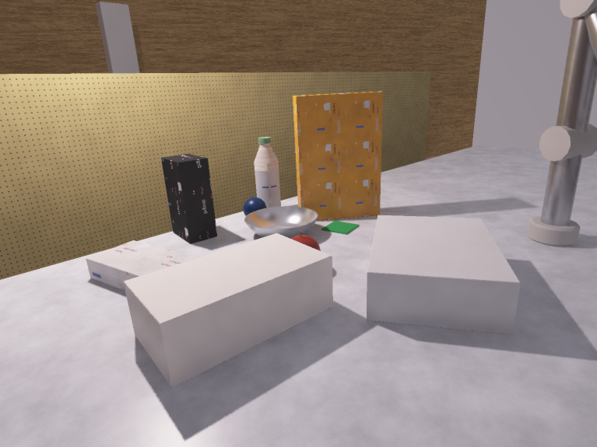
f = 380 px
(1) How far from the camera would you say the surface at column 412, row 291 is?
A: 9.0 inches
B: 18.7 inches
Solution: B
(2) What depth would a depth sensor at the camera report for the tile at column 340, row 227?
A: 33.1 inches
B: 23.4 inches
Solution: A
(3) what is distance between the box at column 226, row 302 and the tile at column 340, row 227
A: 29.7 inches
B: 48.8 inches
C: 18.1 inches
D: 80.2 inches
Solution: C
(4) What distance separates the surface at column 398, row 247 from the surface at column 588, row 225?
A: 8.8 inches
B: 13.3 inches
C: 5.8 inches
D: 20.2 inches
Solution: D
(5) So how far is the surface at column 412, row 291 from the surface at column 331, row 183?
A: 8.7 inches
B: 35.1 inches
C: 17.5 inches
Solution: C
(6) Which sits in front relative to the camera, the surface at column 398, row 247 or the box at column 226, row 302?
A: the box at column 226, row 302
B: the surface at column 398, row 247
Solution: A
(7) The surface at column 331, row 183 is how far from the camera?
A: 54.4 inches
B: 34.6 inches
Solution: B
(8) In this picture, how far from the camera is the surface at column 569, row 150?
A: 115.7 inches
B: 25.3 inches
C: 54.1 inches
D: 247.3 inches
Solution: B
